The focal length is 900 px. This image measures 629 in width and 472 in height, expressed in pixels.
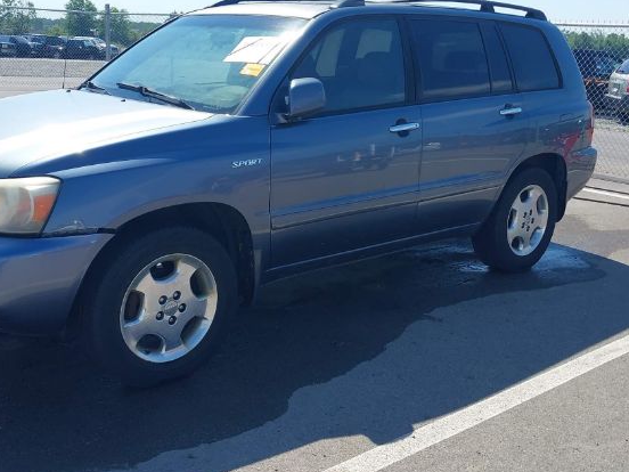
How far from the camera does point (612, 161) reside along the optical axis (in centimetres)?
1313

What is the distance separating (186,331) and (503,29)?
129 inches

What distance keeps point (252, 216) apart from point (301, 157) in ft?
1.40

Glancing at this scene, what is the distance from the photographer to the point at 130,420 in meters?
4.04

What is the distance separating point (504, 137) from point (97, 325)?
3.21 metres

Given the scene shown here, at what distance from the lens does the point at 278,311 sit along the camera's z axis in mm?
5578

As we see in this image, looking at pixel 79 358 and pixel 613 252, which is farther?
pixel 613 252

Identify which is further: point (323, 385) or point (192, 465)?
point (323, 385)

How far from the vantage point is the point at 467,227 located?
6.13 metres

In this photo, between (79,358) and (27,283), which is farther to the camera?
(79,358)

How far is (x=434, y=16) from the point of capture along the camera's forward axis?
18.8ft

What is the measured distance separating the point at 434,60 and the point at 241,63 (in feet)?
4.50

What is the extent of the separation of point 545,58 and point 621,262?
1.73 m

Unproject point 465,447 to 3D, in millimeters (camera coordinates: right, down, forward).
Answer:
(660, 924, 3941)

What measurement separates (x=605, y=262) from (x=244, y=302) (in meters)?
3.42

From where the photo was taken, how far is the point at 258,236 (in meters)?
4.67

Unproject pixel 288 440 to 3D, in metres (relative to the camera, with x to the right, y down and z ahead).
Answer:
(-0.11, 0.90, 3.93)

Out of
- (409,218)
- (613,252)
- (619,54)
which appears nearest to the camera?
(409,218)

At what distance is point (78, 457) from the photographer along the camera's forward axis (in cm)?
369

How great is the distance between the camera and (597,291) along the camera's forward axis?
628cm

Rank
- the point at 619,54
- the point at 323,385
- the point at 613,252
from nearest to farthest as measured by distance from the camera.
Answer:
the point at 323,385, the point at 613,252, the point at 619,54

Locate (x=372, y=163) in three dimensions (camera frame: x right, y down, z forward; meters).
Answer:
(0.33, -0.42, 5.15)

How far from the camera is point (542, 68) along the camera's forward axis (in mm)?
6533
